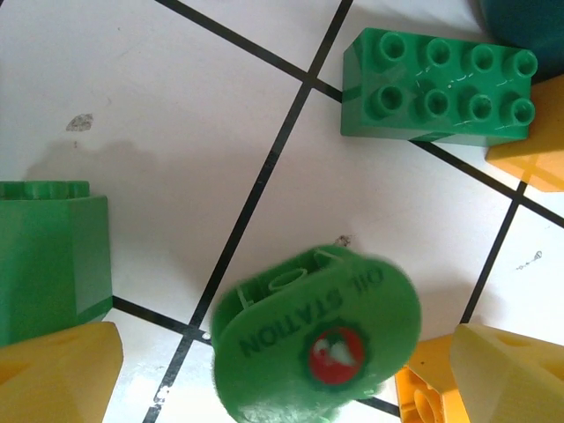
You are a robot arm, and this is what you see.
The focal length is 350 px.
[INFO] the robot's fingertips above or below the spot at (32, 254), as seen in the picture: below
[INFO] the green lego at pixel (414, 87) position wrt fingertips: 42 millimetres right; 59 millimetres up; 51 millimetres forward
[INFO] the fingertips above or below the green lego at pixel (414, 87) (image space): below
